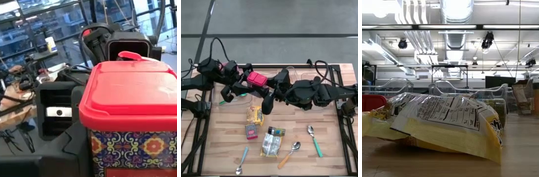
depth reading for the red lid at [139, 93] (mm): 66
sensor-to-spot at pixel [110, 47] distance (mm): 201
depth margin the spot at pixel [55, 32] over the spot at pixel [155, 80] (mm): 4709
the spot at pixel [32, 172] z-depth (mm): 38
